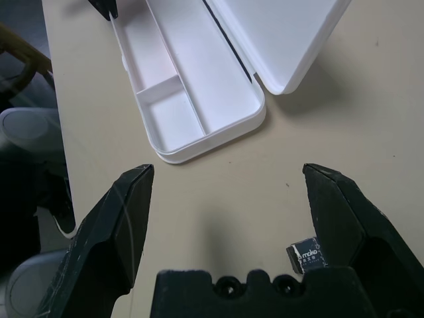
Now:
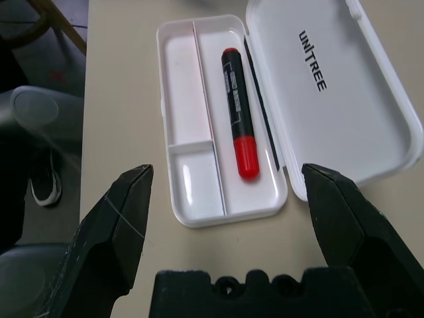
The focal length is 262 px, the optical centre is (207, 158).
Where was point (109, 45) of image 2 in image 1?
[64, 28]
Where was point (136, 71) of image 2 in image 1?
[93, 41]
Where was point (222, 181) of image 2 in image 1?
[197, 108]
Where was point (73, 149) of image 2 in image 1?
hidden
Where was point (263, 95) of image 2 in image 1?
[218, 17]
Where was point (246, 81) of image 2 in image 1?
[199, 13]
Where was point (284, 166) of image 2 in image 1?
[254, 73]
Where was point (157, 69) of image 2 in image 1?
[113, 33]
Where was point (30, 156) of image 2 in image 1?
[34, 174]
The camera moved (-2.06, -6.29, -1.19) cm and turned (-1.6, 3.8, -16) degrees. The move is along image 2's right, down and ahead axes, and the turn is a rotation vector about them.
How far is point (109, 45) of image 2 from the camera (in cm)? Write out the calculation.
Same point in image 1: (64, 28)
Lens distortion: small
Without the rotation = (64, 28) rotated by (1.6, -3.8, 16) degrees = (84, -25)
Shift in y = -25 - 45 = -70 px
Pixels from centre = -25 - 158 = -183 px
Depth = (focal length * move down - pixels from centre * move ahead) / shift = (262 * (-6.29) - (-183) * (-1.19)) / (-70) = (-1647.98 - 217.77) / (-70) = -1865.75 / (-70) = 26.7 cm
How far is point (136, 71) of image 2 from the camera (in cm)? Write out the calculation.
Same point in image 1: (93, 41)
Lens distortion: small
Without the rotation = (93, 41) rotated by (1.6, -3.8, 16) degrees = (110, -2)
Shift in y = -2 - 71 = -73 px
Pixels from centre = -2 - 158 = -160 px
Depth = (focal length * move down - pixels from centre * move ahead) / shift = (262 * (-6.29) - (-160) * (-1.19)) / (-73) = (-1647.98 - 190.4) / (-73) = -1838.38 / (-73) = 25.2 cm
